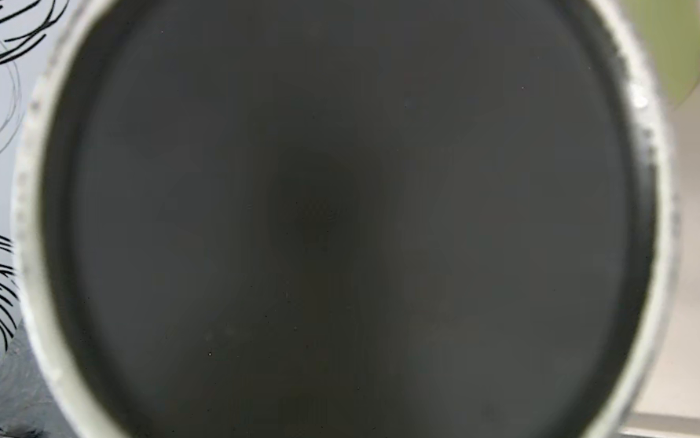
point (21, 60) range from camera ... 72.8 cm
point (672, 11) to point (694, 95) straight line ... 5.8 cm
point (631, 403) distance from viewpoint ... 5.9 cm
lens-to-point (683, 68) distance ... 26.3 cm
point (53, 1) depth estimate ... 75.3 cm
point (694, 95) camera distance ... 27.5 cm
